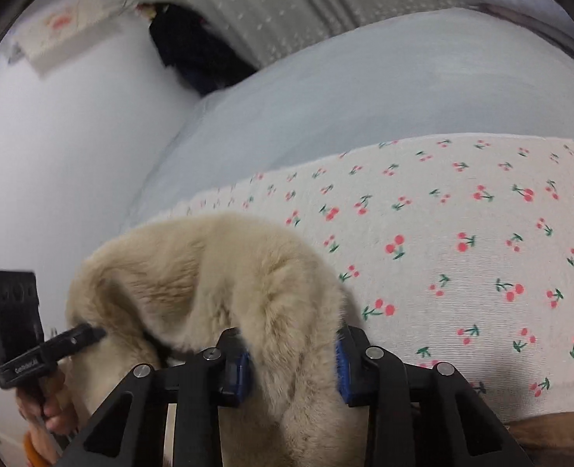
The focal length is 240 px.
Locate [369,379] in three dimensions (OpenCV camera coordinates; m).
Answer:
(0.027, 0.048, 0.065)

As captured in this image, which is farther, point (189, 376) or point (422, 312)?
point (422, 312)

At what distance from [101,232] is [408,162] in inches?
62.31

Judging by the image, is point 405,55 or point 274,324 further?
point 405,55

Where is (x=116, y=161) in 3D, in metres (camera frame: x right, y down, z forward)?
(-1.123, -0.484, 1.232)

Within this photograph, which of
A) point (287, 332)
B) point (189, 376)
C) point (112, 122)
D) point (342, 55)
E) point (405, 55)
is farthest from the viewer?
point (112, 122)

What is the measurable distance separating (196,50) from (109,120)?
81.4 cm

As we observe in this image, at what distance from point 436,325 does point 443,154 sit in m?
0.126

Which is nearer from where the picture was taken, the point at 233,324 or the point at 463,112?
the point at 233,324

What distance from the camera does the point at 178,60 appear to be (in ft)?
4.387

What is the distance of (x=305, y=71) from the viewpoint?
497 millimetres

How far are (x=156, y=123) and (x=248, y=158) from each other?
164.5 centimetres

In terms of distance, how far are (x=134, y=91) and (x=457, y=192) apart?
1989 millimetres

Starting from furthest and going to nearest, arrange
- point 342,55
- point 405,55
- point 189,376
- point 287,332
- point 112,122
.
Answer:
point 112,122 → point 342,55 → point 405,55 → point 287,332 → point 189,376

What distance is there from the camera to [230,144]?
1.393ft

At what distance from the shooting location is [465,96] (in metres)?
0.168

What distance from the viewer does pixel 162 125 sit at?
1520 millimetres

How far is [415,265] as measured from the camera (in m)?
0.115

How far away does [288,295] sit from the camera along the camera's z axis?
95 millimetres

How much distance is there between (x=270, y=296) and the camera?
9.6cm

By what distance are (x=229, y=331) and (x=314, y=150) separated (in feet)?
0.684

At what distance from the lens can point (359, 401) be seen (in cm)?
6.1

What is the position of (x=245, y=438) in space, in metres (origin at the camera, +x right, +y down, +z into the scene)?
(-0.018, 0.082, 0.070)
